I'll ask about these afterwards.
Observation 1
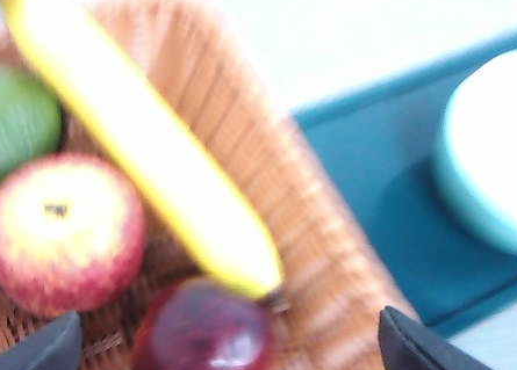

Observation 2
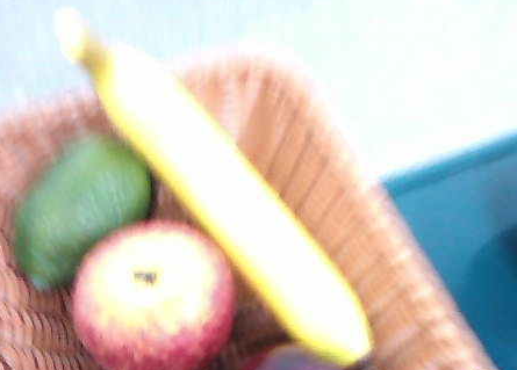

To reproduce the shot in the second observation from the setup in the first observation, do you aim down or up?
up
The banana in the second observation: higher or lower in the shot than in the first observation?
lower
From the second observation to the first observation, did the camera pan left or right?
right
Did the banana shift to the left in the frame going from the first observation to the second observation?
no
